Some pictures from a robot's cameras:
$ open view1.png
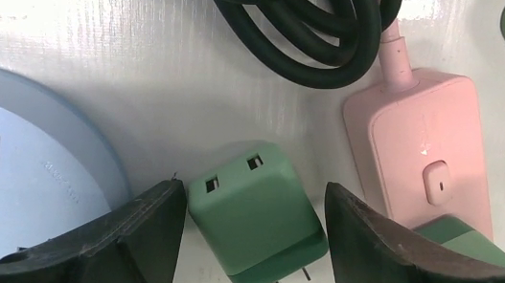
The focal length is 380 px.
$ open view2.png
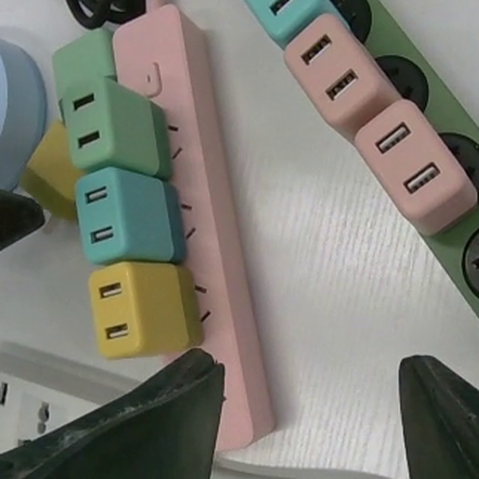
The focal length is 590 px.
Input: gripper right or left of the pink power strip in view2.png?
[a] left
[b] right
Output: b
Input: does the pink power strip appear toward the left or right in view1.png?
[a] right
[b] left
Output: a
